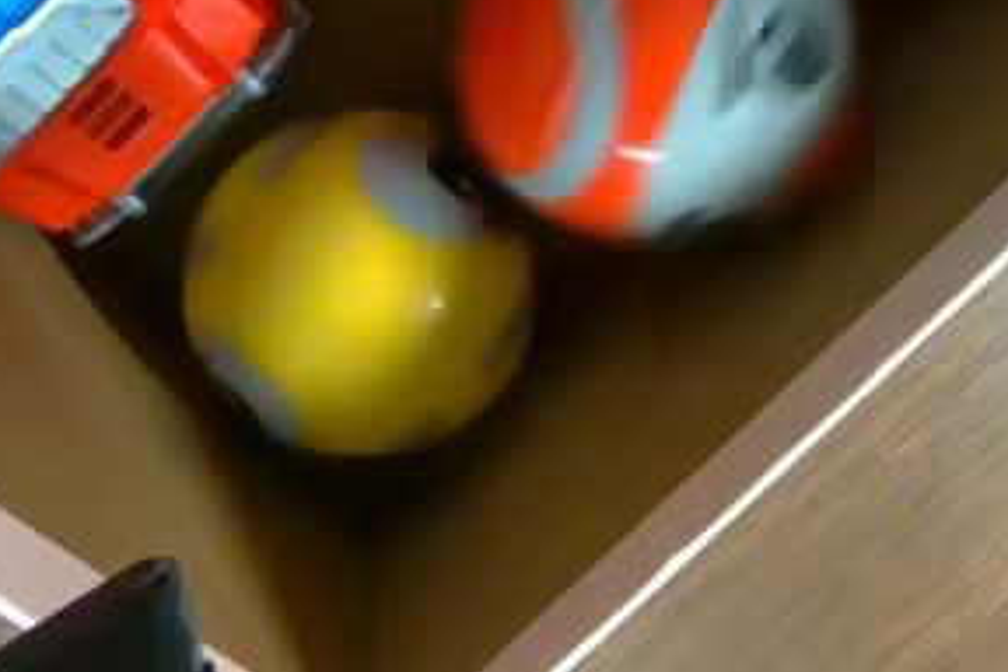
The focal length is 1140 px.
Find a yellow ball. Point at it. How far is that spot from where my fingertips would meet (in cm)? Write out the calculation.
Where the fingertips would meet: at (644, 615), depth ≈ 9.5 cm
Yellow ball: at (358, 316), depth ≈ 17.6 cm
Forward = object depth - fingertip depth = 17.6 - 9.5 = 8.1 cm
Right of the fingertips ≈ -4.5 cm
Down from the fingertips ≈ -1.8 cm
Distance = sqrt(forward^2 + right^2 + down^2) = sqrt(8.1^2 + (-4.5)^2 + (-1.8)^2) = 9.4 cm
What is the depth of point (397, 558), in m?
0.196
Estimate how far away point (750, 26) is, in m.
0.162
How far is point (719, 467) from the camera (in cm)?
14.8
